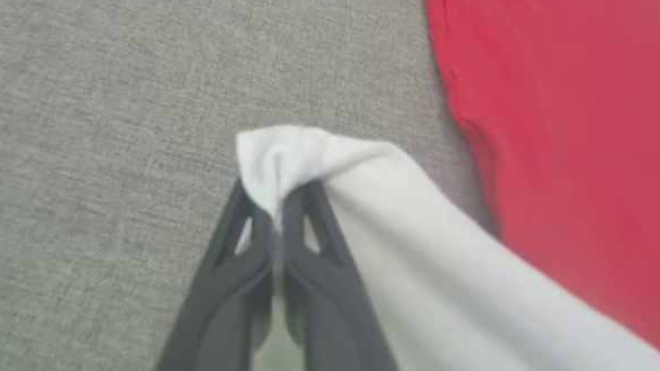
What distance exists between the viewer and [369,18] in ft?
0.720

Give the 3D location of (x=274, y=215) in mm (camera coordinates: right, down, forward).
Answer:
(-9, 5, 88)

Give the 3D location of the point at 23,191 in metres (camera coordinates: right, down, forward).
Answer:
(-0.077, 0.002, 0.134)

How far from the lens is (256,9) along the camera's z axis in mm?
200

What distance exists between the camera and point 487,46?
0.755 ft

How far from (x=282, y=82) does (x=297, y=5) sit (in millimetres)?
44

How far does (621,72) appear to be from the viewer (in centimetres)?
25.8

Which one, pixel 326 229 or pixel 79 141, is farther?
pixel 79 141

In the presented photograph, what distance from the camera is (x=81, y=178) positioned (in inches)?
5.56

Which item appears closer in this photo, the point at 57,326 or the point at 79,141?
the point at 57,326

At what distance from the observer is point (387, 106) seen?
19.3 centimetres

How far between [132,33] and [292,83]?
0.182ft

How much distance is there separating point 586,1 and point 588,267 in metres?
0.172

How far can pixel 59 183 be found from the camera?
0.139 metres

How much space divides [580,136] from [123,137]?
0.170 meters

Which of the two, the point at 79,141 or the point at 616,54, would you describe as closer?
the point at 79,141

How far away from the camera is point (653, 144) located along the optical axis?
0.232 meters
